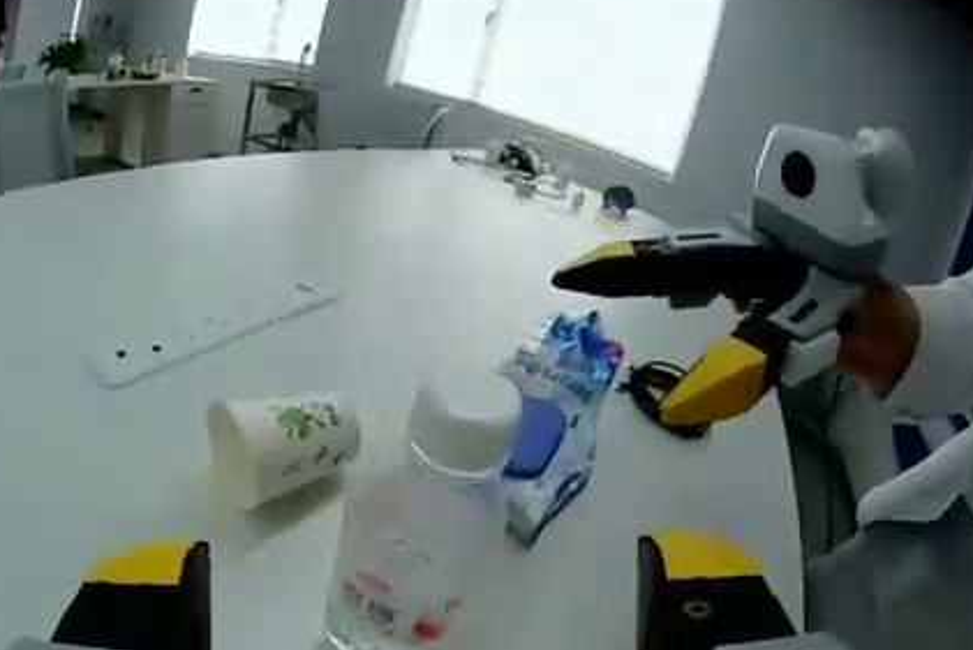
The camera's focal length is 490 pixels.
> Trading the positions of the white cap at (x=465, y=415) and the white power strip, which of them, the white cap at (x=465, y=415) or the white power strip, moves to the left?
The white cap.
> If x were measured rightward from the left edge, which of the paper cup and the image centre would have the higher x, the object or the centre?
The centre.
> Suppose someone rolled the white power strip directly at the paper cup. Would it head toward the left or right of the photo?
Right.
> Would it be incorrect to say the white power strip sits farther from the lens than the white cap at (x=465, y=415)?
No.
> A rangefinder aimed at the white cap at (x=465, y=415) accidentally measured the white power strip instead. Is the resulting reading for the white cap at (x=465, y=415) too low or too high?
Too high.
